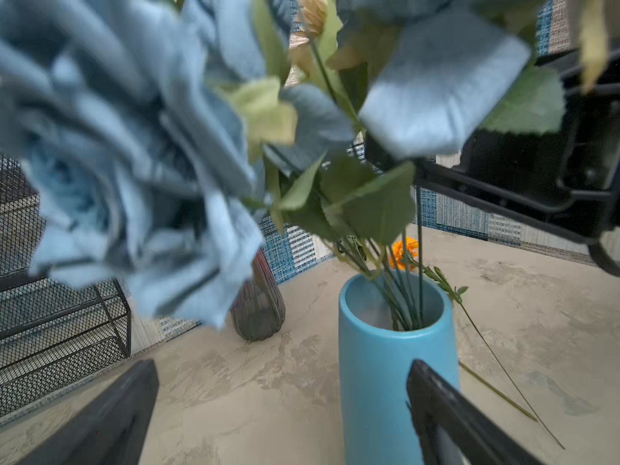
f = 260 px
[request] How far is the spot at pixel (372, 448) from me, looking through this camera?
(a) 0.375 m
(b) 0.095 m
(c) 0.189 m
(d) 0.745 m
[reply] c
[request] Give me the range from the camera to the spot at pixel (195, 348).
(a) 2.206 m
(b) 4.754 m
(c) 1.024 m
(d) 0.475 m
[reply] d
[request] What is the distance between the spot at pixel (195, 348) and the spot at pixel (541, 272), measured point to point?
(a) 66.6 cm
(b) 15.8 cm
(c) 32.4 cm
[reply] a
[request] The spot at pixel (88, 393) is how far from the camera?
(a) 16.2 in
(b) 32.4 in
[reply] a
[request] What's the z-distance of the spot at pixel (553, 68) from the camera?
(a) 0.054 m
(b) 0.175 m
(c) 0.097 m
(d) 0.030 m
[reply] c
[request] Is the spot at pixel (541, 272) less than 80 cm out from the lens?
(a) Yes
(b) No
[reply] a
